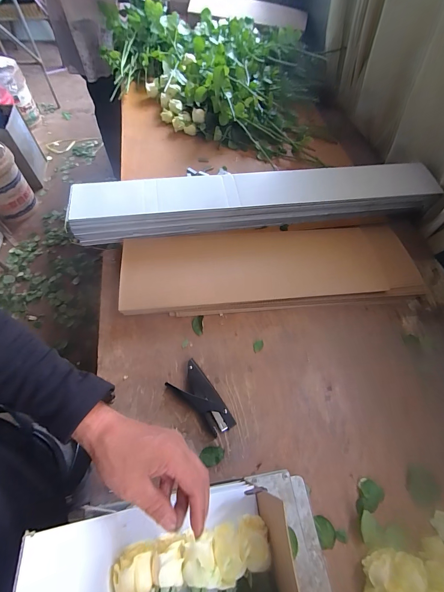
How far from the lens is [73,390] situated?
29.1 centimetres

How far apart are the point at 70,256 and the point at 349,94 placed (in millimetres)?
1524

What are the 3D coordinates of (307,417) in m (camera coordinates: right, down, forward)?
(0.170, 0.241, 0.550)

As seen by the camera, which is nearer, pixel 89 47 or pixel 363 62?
pixel 363 62

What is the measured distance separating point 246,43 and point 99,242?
1.042 m

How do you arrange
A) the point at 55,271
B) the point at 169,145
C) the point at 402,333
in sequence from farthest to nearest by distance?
1. the point at 55,271
2. the point at 169,145
3. the point at 402,333

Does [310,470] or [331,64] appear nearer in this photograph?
[310,470]

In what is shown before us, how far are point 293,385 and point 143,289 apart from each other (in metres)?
0.398

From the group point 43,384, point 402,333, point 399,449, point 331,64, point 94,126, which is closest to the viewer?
point 43,384

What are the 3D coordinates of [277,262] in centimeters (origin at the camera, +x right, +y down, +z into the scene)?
(13.9, -8.3, 69.1)

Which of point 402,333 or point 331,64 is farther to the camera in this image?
point 331,64

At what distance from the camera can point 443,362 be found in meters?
0.630

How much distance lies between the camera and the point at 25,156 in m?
1.580

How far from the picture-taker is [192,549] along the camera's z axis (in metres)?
0.308

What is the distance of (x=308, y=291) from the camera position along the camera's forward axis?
0.663 m

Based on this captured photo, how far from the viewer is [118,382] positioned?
0.566 meters

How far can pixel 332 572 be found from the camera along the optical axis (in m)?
0.434

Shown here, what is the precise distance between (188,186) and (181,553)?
2.343 feet

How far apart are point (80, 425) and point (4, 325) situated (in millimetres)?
136

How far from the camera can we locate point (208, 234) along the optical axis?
74.9 cm

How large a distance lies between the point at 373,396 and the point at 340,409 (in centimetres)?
8.6

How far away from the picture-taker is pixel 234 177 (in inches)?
29.74

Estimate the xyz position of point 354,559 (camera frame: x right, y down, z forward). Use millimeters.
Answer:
(213, 424, 445)
